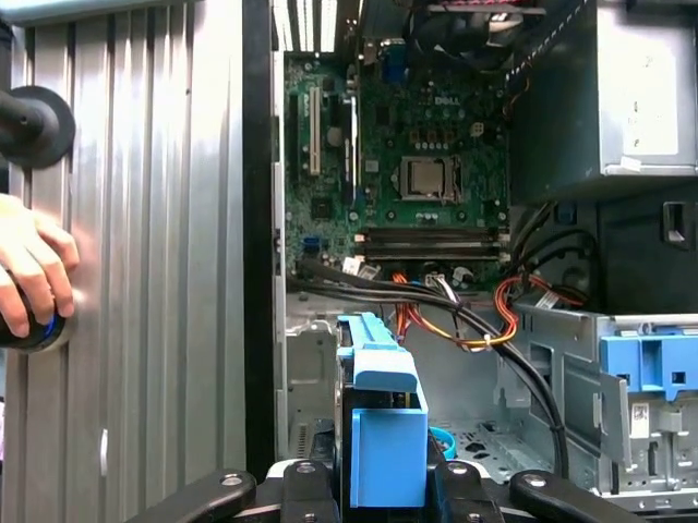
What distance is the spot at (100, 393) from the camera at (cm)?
Depth: 44.0 centimetres.
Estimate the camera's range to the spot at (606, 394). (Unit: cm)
The camera is 29.6 centimetres from the spot at (606, 394).
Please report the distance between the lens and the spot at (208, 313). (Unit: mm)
That's 449 millimetres.
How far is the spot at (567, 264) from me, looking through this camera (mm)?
About 469 millimetres from the camera.
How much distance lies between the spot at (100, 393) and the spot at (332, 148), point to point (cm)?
It's about 34.7 centimetres.
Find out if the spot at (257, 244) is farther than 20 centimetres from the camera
yes
